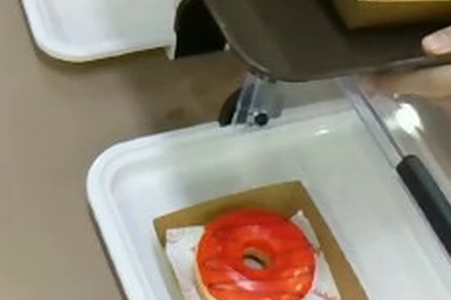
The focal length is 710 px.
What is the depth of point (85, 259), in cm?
53.2
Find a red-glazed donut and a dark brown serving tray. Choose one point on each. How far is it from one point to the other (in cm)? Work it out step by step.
Red-glazed donut: at (255, 259), depth ≈ 53.1 cm
Dark brown serving tray: at (277, 16), depth ≈ 41.6 cm
Difference in the image plane ≈ 15.0 cm
Depth difference = 53.1 − 41.6 = 11.5 cm
Straight-line distance = √(difference in the image plane² + depth difference²) = √(15.0² + 11.5²) = 18.9 cm
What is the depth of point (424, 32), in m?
0.442
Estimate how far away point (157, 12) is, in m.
0.681
